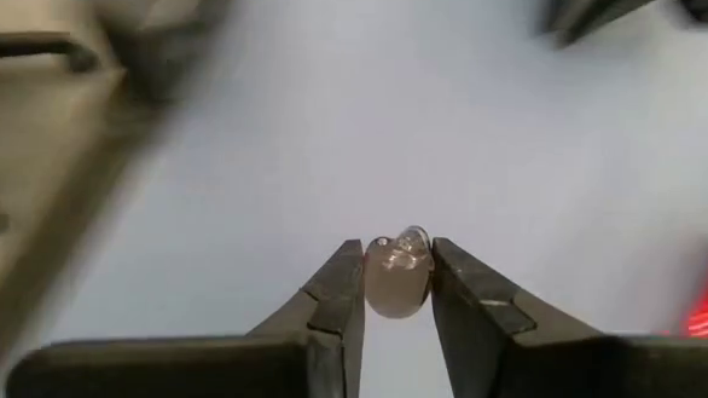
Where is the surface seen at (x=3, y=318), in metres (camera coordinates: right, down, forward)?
(-0.115, 0.039, 0.128)

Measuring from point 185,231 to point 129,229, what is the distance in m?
0.019

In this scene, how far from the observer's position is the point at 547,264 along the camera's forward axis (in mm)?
216

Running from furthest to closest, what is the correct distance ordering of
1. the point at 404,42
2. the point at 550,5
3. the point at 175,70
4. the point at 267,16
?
the point at 550,5 > the point at 404,42 > the point at 267,16 > the point at 175,70

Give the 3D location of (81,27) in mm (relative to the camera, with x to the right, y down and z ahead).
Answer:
(-107, -67, 153)

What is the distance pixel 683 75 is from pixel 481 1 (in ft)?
0.612

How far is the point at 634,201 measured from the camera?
0.250 m

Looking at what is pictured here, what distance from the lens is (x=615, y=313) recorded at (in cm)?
22.8

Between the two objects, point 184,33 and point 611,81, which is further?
point 611,81

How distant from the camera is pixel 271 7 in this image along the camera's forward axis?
183mm

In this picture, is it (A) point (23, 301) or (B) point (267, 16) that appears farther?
(B) point (267, 16)

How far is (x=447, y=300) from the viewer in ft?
0.290

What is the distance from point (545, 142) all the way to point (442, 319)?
0.177 meters

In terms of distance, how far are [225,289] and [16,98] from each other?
102mm

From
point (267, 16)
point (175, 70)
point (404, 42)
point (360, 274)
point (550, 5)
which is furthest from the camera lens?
point (550, 5)

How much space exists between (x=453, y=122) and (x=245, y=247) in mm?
124

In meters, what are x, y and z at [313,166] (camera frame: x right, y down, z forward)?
(-0.018, -0.015, 0.177)

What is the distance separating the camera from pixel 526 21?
242 mm

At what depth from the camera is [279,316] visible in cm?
6.6

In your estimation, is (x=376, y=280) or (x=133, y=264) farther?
(x=133, y=264)

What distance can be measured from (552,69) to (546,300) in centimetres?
14.1

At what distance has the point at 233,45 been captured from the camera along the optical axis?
173 mm

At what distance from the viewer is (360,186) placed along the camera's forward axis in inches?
7.22
